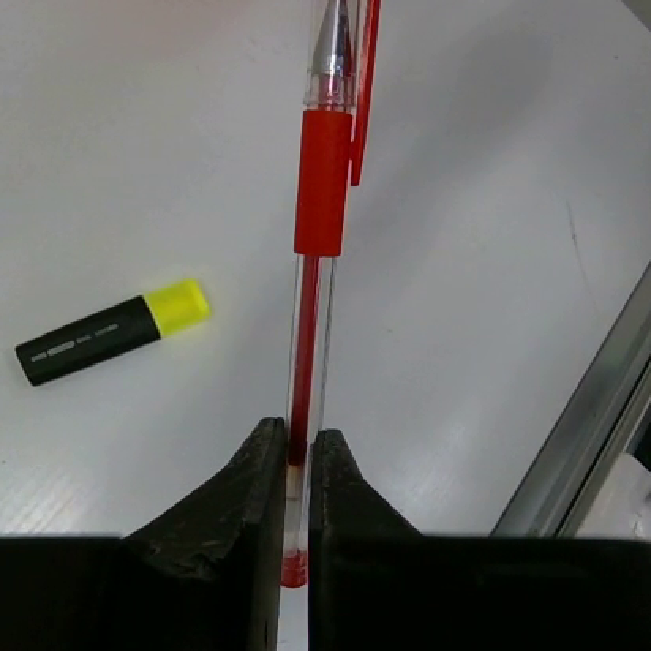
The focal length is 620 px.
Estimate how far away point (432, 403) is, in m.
0.412
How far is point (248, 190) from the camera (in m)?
0.397
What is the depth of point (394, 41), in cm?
45.6
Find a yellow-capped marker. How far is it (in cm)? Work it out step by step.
Position in the image: (155, 315)
Endpoints: (22, 366), (205, 296)
Apparent size = sqrt((205 - 22)^2 + (366 - 296)^2) = 196 px
Physical size: about 10.5 cm
Distance = focal length * physical size / apparent size = 620 * 10.5 / 196 = 33.2 cm
